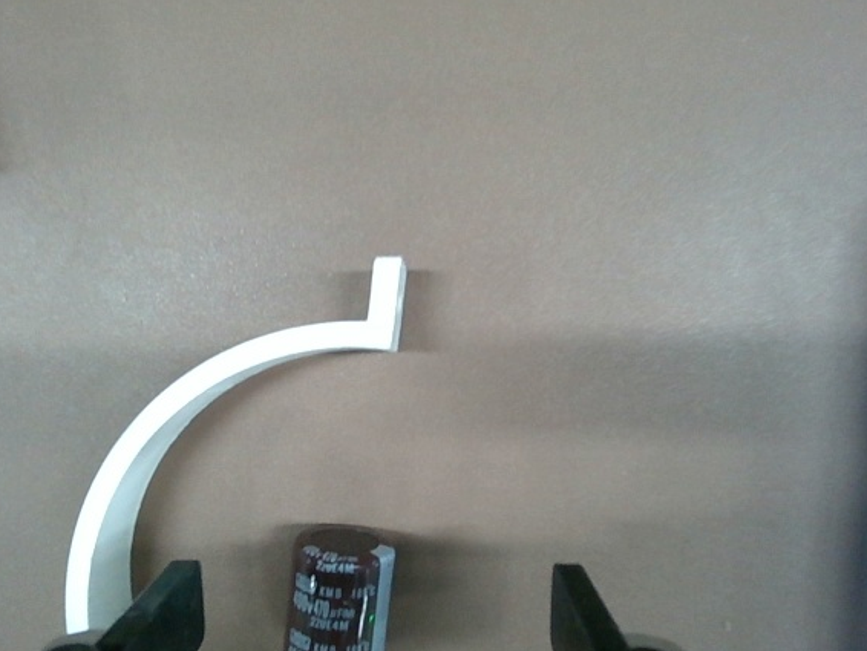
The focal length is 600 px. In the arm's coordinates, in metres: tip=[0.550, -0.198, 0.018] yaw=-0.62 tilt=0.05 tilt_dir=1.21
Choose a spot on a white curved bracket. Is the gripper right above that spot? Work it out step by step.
White curved bracket: pixel (97, 578)
Going straight down, the gripper lands at: (376, 595)
Offset right in the picture ~ -0.081 m
Offset up in the picture ~ 0.004 m
Picture right, in the arm's axes = (cos(yaw), sin(yaw)) = (cos(-0.62), sin(-0.62)) = (0.814, -0.581)
Picture up, in the arm's axes = (-sin(yaw), cos(yaw)) = (0.581, 0.814)
Move = offset right * picture right + offset up * picture up = -0.081 * (0.814, -0.581) + 0.004 * (0.581, 0.814) = (-0.064, 0.050) m
Target = tip + move = (0.550, -0.198) + (-0.064, 0.050) = (0.486, -0.148) m
Length of the move = sqrt((-0.064)**2 + 0.050**2) = 0.081 m
Lined up (within 0.02 m)? 0.081 >= 0.02, so no
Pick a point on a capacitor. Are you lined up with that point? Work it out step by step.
Capacitor: pixel (342, 562)
Going straight down, the gripper lands at: (376, 595)
Offset right in the picture ~ -0.009 m
Offset up in the picture ~ 0.009 m
Picture right, in the arm's axes = (cos(yaw), sin(yaw)) = (cos(-0.62), sin(-0.62)) = (0.814, -0.581)
Picture up, in the arm's axes = (-sin(yaw), cos(yaw)) = (0.581, 0.814)
Move = offset right * picture right + offset up * picture up = -0.009 * (0.814, -0.581) + 0.009 * (0.581, 0.814) = (-0.002, 0.013) m
Target = tip + move = (0.550, -0.198) + (-0.002, 0.013) = (0.548, -0.185) m
Length of the move = sqrt((-0.002)**2 + 0.013**2) = 0.013 m
Lined up (within 0.02 m)? 0.013 < 0.02, so yes
